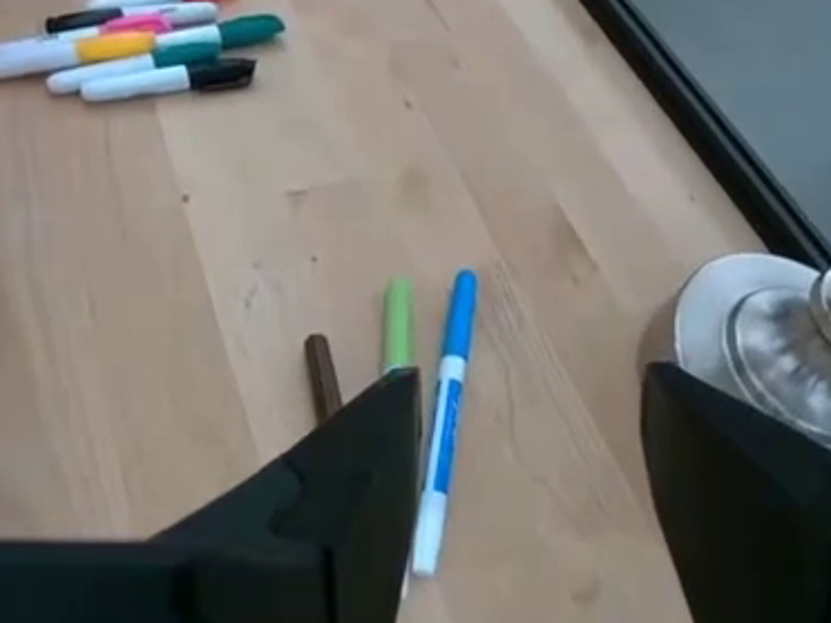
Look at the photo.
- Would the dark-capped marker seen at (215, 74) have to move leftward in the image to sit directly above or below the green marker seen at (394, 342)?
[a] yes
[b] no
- b
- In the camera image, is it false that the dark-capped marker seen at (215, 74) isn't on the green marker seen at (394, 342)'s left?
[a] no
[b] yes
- b
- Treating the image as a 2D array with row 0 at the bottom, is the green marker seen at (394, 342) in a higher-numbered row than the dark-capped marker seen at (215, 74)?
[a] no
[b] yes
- a
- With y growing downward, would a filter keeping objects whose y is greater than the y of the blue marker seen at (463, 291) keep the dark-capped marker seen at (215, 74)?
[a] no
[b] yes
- a
